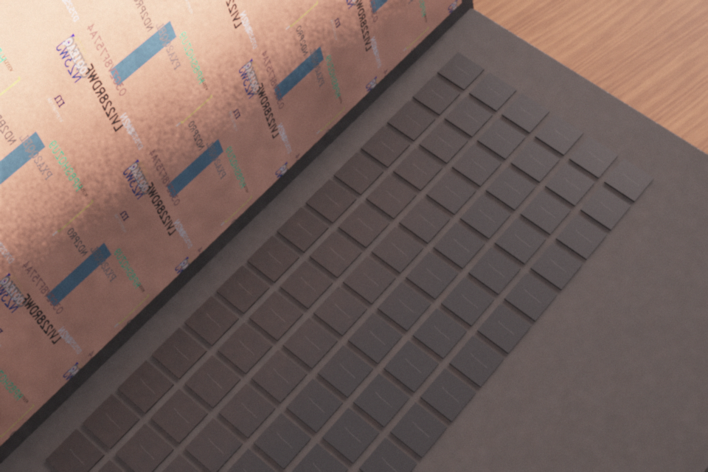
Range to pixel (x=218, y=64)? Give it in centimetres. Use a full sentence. The distance from the camera to pixel (x=218, y=64) is 38.4 cm.
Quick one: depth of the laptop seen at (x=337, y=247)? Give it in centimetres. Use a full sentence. The range from the camera to the laptop seen at (x=337, y=247) is 43.9 cm.
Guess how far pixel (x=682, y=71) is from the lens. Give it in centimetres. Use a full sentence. Looking through the camera, pixel (x=682, y=71) is about 50.2 cm away.
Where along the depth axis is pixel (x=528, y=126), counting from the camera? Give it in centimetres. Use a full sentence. Pixel (x=528, y=126) appears at a camera distance of 47.0 cm.
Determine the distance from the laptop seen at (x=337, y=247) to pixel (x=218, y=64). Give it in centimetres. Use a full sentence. As the crow flies, the laptop seen at (x=337, y=247) to pixel (x=218, y=64) is 9.9 cm.
